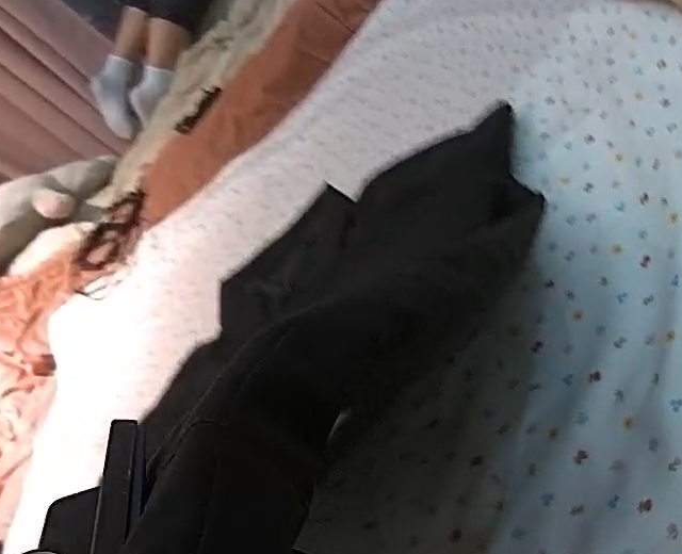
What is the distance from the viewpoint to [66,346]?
1.15 metres

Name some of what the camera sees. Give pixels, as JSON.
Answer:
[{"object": "black garment", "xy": [380, 275]}]

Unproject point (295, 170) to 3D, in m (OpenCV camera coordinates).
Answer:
(-0.060, -0.144, 0.889)

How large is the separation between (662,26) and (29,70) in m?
1.85

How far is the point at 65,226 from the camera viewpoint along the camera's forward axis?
4.909ft

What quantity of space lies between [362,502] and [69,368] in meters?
0.89

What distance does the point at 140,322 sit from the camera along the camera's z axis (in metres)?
1.03

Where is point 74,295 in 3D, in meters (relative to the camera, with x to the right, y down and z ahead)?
(-0.527, 0.038, 1.226)

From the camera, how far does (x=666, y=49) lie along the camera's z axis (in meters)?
0.43

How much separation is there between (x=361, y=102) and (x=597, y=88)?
1.391ft

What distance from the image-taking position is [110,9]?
2061 mm

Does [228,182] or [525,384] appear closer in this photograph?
[525,384]

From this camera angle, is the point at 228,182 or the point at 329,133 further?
the point at 228,182

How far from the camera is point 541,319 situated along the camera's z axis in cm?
40.4

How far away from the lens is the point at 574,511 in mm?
308

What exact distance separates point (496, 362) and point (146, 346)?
66.6 centimetres

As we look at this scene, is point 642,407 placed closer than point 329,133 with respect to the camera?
Yes

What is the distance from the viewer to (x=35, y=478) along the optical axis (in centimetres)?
94.0
